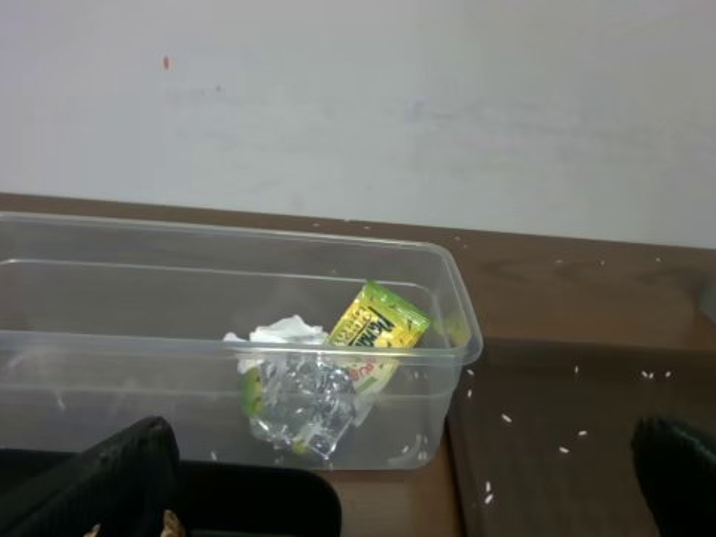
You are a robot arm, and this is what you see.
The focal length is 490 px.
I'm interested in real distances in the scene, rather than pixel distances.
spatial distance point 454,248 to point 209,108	32 cm
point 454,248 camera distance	57 cm
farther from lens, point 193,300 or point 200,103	Point 200,103
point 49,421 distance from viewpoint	26 cm
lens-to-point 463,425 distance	32 cm
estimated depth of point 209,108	56 cm
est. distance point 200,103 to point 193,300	29 cm
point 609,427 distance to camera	33 cm
